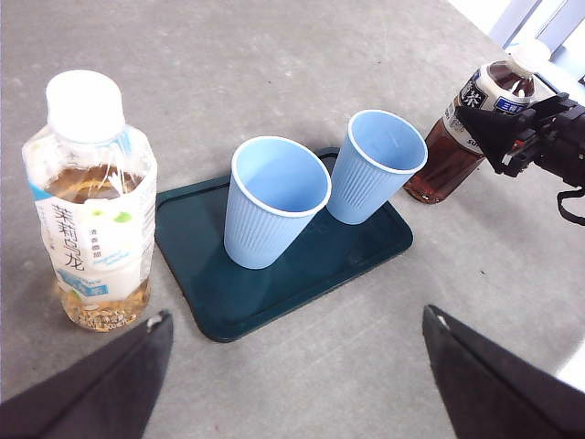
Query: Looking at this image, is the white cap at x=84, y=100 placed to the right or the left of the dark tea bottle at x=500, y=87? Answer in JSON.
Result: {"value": "left"}
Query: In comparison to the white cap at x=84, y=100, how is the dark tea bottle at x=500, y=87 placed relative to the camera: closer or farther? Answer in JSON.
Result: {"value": "farther"}
